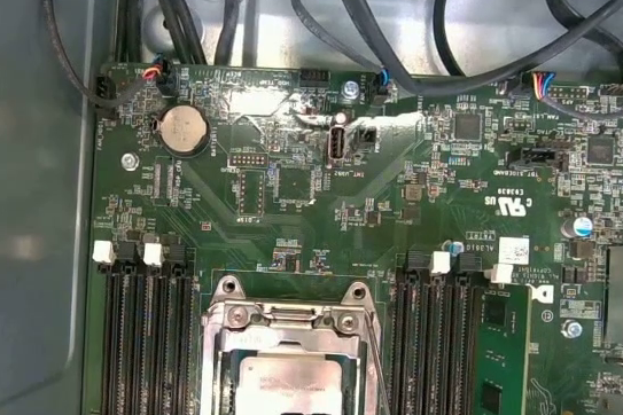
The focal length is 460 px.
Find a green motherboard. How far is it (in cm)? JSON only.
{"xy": [306, 185], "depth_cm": 19.7}
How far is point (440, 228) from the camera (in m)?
0.196
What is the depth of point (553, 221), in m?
0.196
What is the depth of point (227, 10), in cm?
21.4
